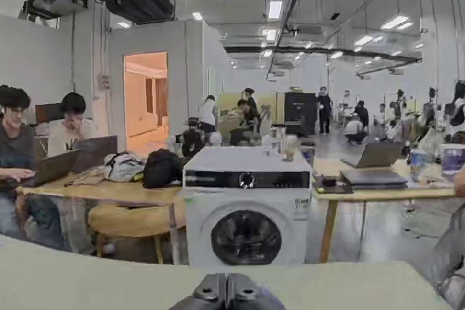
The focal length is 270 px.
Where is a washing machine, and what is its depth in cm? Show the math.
Location: (247, 200)
Edge pixels: (185, 208), (308, 209)
Span in the image = √((308 − 185)² + (209 − 208)²) = 123 px
True span ≈ 57.1 cm
Distance = focal length × true span / span in the image = 270 × 57.1 / 123 = 125.3 cm
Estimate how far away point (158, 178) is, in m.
1.308
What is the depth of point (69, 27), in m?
5.117
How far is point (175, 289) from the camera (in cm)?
79.8
